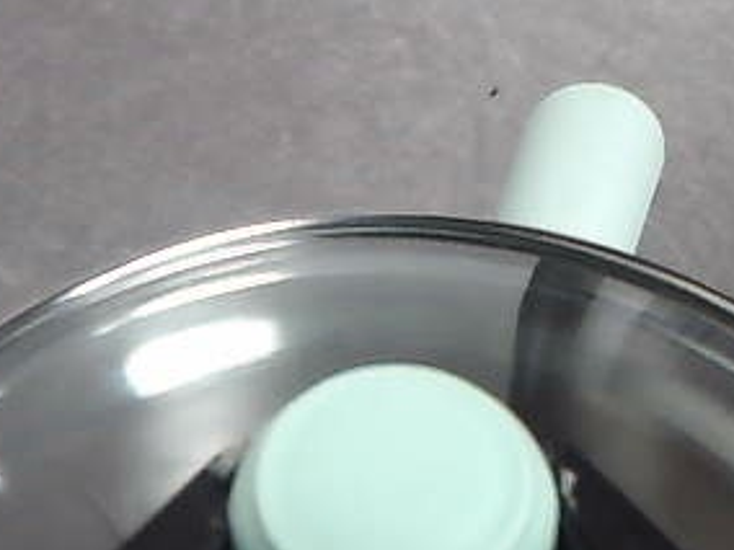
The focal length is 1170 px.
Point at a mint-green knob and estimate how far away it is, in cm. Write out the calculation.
Position in the image: (394, 507)
Opposite edges: (233, 528), (554, 528)
Span in pixels = 554 − 233 = 321 px
Physical span ≈ 2.7 cm
Distance = focal length × physical span ÷ span in pixels = 1170 × 2.7 ÷ 321 = 9.8 cm
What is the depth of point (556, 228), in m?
0.22
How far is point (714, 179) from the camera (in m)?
0.42
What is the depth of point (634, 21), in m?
0.49
